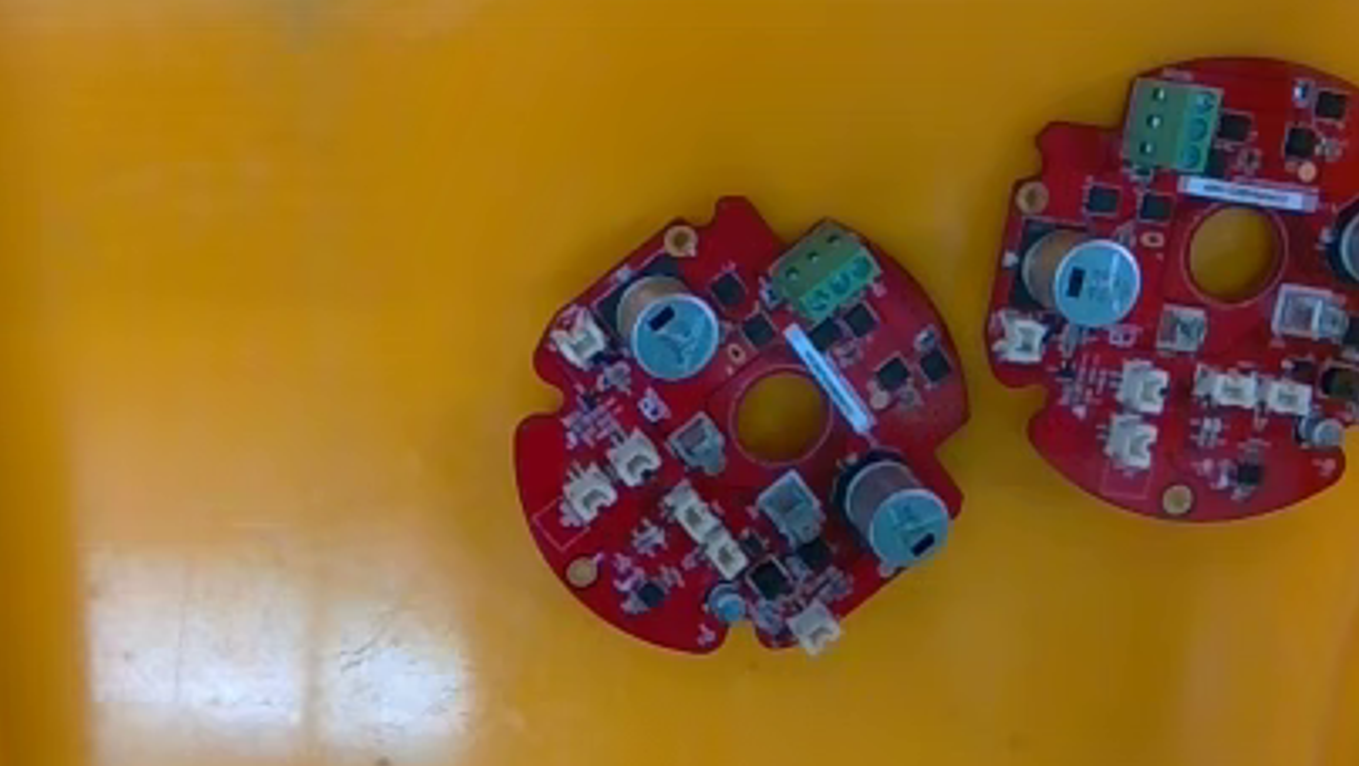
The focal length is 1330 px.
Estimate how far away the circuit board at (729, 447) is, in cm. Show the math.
True size ~ 9.0 cm
Opposite edges: (570, 585), (915, 288)
Size in the image = sqrt((915 - 570)**2 + (585 - 288)**2) = 455 px
Depth = focal length * true size / size in the image = 1330 * 9.0 / 455 = 26.3 cm
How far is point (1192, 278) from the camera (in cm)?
25.7
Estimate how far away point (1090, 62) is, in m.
0.248
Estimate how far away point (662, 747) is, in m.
0.296
